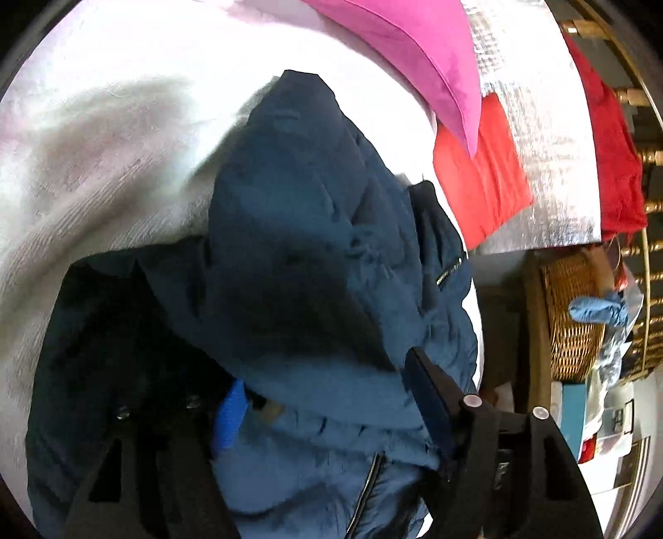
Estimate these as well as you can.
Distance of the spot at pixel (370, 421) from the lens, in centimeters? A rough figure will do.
about 12 centimeters
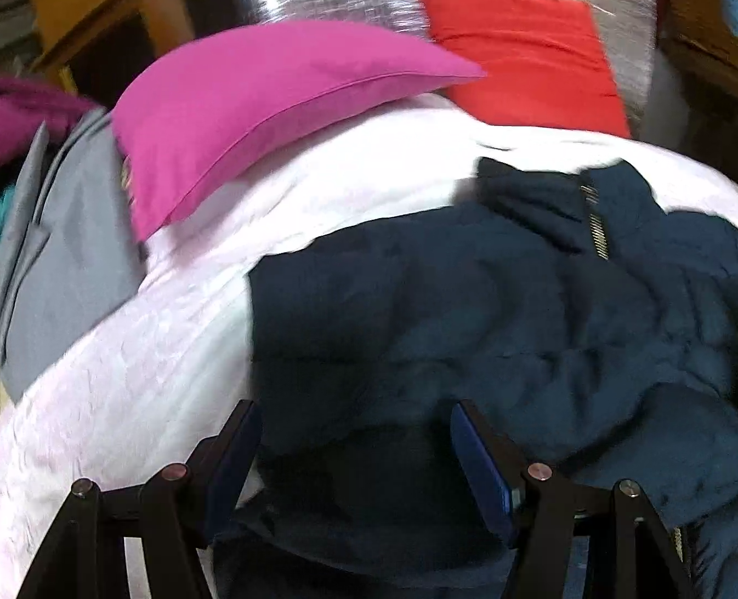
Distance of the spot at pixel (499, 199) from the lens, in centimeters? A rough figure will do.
about 24 centimeters
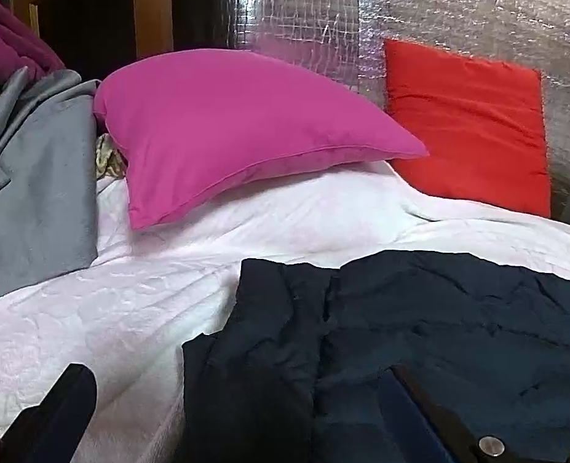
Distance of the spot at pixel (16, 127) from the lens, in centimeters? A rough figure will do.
about 43 centimeters
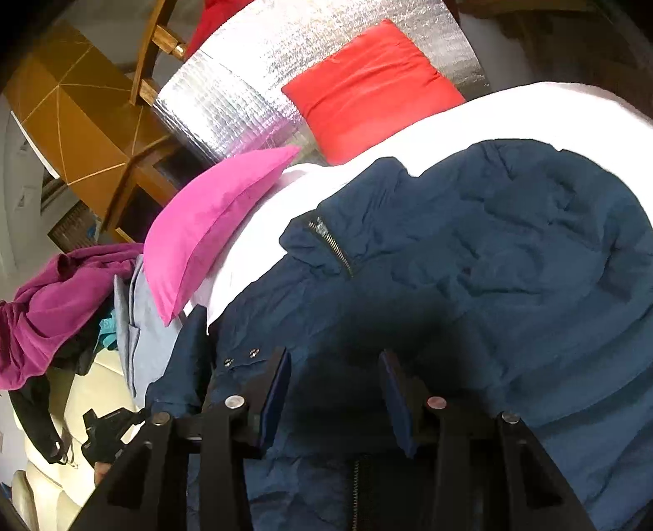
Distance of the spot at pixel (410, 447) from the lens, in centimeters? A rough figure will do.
about 6 centimeters
